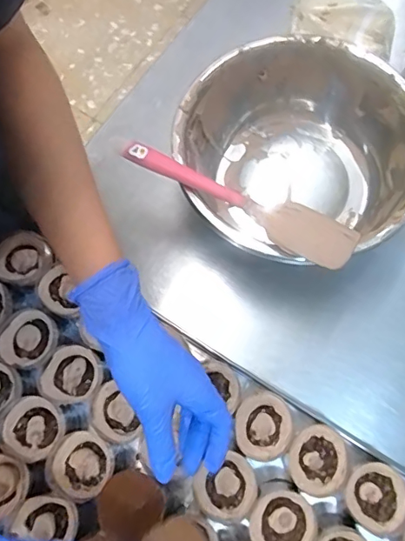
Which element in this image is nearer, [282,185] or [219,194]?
[219,194]

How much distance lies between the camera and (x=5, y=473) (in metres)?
0.480

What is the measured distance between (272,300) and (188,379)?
0.761ft

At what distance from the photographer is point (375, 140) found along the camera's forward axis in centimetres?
57.6

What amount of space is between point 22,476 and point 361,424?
0.338 metres

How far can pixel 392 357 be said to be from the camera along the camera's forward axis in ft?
1.780

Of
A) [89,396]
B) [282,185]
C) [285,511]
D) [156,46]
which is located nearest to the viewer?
[285,511]

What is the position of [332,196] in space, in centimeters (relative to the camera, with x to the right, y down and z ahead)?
(16.5, -9.4, 60.3)

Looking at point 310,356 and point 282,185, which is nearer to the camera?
point 310,356

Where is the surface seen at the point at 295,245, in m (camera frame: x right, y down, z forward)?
(0.089, -0.024, 0.458)

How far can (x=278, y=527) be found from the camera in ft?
1.477

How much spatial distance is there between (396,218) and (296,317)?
164mm

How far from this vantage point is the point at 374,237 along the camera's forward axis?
0.468 metres

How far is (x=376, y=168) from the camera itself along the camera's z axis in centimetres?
58.5

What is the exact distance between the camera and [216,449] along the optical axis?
40.6 cm

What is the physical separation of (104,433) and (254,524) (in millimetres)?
161

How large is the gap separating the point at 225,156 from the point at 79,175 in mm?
298

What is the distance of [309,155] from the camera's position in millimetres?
616

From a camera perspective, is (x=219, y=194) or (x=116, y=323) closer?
(x=116, y=323)

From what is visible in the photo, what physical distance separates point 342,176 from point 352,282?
141 mm

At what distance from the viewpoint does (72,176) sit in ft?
1.188

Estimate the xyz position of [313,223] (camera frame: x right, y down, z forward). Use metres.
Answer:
(0.109, -0.047, 0.468)

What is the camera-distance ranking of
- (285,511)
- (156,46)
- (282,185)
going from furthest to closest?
(156,46) → (282,185) → (285,511)
